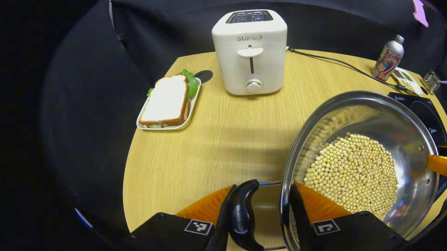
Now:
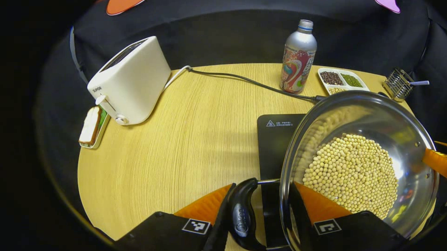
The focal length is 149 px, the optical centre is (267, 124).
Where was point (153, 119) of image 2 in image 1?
hidden
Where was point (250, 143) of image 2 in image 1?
hidden
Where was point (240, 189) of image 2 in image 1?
on the gripper
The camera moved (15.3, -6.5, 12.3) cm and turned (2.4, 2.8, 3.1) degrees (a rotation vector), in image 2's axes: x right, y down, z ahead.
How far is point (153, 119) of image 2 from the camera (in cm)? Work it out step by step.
In image 1: hidden, so can't triangulate
Estimated depth: about 25.6 cm
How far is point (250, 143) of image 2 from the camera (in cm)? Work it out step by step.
In image 1: hidden, so can't triangulate
Estimated depth: about 24.5 cm
